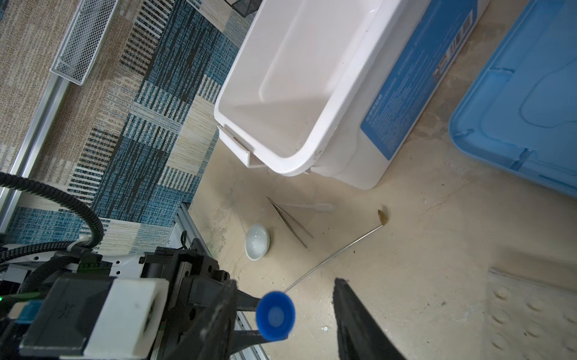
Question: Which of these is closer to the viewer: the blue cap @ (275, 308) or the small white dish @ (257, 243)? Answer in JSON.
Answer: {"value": "blue cap"}

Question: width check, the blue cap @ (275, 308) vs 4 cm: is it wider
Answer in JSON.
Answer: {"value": false}

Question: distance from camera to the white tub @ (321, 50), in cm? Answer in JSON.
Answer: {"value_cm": 36}

